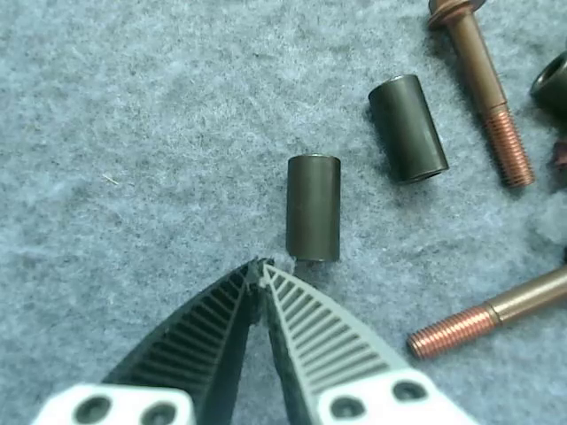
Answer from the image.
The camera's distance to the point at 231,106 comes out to 14 cm.
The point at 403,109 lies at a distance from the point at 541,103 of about 6 cm.
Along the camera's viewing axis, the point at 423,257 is 14 cm out.
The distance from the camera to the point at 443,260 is 14 cm.
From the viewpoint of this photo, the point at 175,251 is 14 cm away.
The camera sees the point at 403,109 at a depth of 13 cm.
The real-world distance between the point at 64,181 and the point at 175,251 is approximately 5 cm.
